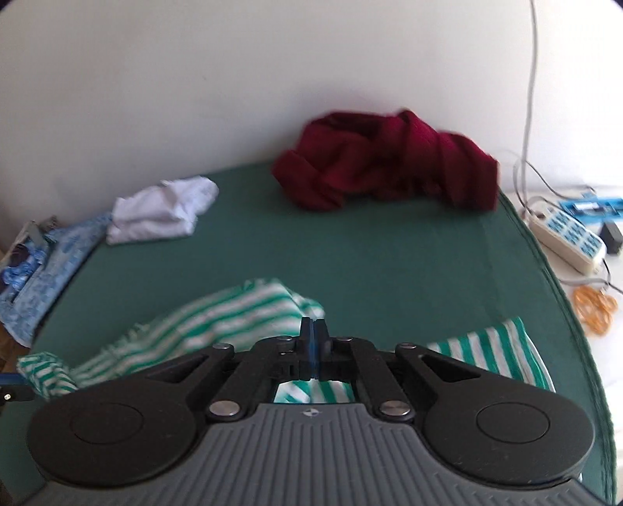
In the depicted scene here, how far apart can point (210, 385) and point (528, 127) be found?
2.322 ft

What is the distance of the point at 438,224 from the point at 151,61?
67.9 cm

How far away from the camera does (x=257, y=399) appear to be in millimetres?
63

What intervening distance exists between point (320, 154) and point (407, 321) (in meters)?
0.29

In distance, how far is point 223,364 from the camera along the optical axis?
7.9 cm

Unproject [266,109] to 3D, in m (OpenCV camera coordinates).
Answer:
(-0.095, -0.304, 0.552)

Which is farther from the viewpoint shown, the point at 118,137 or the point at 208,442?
the point at 118,137

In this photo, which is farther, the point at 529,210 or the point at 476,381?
the point at 529,210

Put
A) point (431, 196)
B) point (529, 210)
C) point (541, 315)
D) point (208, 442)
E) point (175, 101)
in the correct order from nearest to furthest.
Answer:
point (208, 442), point (541, 315), point (431, 196), point (529, 210), point (175, 101)

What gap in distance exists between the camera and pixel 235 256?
1.231 ft

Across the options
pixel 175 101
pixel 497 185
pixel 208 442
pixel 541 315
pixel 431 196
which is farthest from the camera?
pixel 175 101

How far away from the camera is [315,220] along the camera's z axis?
0.40m

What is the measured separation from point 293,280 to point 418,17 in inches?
20.31

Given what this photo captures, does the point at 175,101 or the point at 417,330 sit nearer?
the point at 417,330

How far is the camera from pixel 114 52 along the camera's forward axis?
0.45 m

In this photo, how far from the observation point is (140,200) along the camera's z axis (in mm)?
518

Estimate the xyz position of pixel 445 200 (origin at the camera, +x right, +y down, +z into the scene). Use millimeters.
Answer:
(179, -71, 356)

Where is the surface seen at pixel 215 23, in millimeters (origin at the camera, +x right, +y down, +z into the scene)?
(-195, -467, 425)

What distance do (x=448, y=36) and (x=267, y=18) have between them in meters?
0.35

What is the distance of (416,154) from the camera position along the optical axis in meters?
0.33

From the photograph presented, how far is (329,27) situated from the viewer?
16.56 inches

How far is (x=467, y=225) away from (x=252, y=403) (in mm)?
331

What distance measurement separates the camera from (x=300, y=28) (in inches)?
16.86
